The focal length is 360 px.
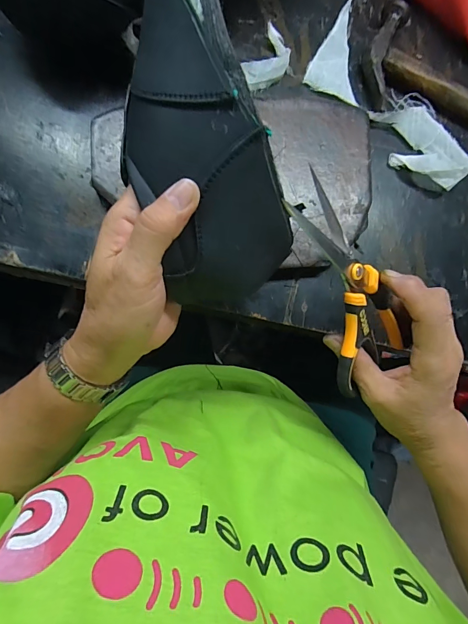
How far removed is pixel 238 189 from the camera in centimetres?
19.7

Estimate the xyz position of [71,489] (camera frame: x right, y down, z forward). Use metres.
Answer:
(-0.094, 0.102, 0.203)

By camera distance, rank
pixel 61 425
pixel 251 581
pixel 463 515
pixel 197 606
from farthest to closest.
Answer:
pixel 463 515
pixel 61 425
pixel 251 581
pixel 197 606

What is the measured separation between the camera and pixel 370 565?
19.9 cm

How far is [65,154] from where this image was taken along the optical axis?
351mm

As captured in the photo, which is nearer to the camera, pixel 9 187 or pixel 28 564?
pixel 28 564

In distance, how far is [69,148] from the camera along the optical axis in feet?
1.15

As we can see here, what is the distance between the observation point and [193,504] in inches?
7.95

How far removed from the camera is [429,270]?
39.2 centimetres

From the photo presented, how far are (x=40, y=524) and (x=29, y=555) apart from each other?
1.7cm

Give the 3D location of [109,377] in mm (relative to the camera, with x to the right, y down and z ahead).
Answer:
(-83, 43, 236)

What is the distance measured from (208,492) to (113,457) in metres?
0.07

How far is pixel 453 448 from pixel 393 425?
5.5 centimetres

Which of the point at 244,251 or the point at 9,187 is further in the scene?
the point at 9,187

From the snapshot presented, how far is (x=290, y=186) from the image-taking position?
0.36 m

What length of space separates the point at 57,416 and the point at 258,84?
0.37 m

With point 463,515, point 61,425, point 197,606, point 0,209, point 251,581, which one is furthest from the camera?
point 0,209

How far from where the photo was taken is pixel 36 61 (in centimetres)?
35.0

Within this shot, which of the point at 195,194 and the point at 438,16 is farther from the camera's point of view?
the point at 438,16

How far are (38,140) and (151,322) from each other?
26.0 centimetres

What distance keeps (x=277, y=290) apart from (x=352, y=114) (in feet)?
0.64

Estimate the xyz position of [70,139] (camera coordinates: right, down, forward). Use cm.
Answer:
(-16.0, -16.8, 35.2)

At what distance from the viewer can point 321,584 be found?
18.1 cm
